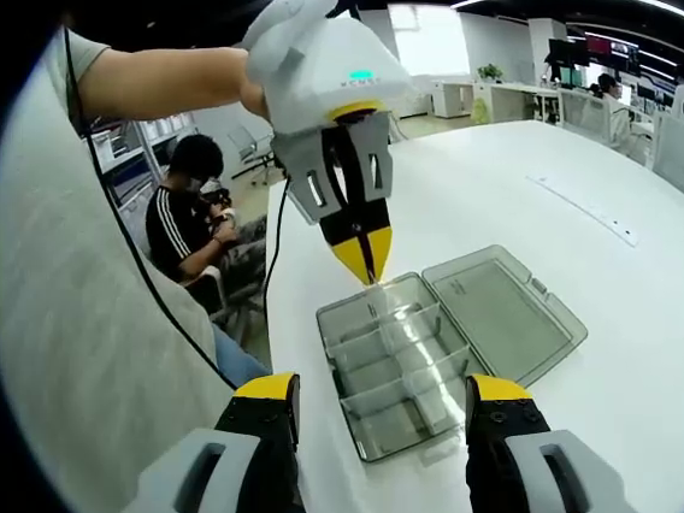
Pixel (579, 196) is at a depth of 13 inches.
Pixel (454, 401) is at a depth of 7 inches.
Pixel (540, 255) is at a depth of 11 inches.
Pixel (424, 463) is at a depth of 6 inches.
